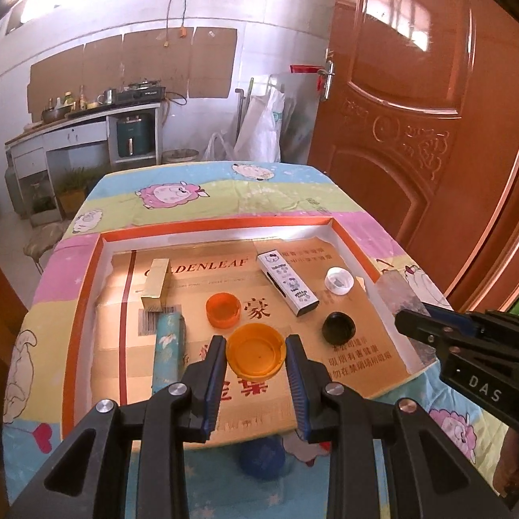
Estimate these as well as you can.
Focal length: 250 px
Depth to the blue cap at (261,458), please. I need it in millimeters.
127 mm
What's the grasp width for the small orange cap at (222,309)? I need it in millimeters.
31 mm
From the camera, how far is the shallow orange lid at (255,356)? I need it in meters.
0.12 m
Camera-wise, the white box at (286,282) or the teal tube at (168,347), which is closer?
the teal tube
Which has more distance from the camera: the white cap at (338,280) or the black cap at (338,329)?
the white cap
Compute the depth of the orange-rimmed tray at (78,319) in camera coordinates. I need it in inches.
6 in
